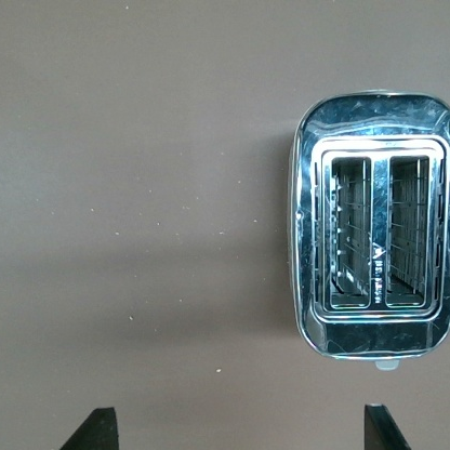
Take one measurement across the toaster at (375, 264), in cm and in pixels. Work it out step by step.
True span ≈ 24.7 cm
Edges: (375, 92), (375, 361)
Apparent span = 361 - 92 = 269 px
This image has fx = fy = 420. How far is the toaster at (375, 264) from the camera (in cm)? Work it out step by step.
Depth = focal length * true span / apparent span = 420 * 24.7 / 269 = 38.6 cm
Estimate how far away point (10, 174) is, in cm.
55.0
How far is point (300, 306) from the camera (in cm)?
40.0
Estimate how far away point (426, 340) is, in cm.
39.7
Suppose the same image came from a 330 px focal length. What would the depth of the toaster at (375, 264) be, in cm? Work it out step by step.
Depth = focal length * true span / apparent span = 330 * 24.7 / 269 = 30.3 cm
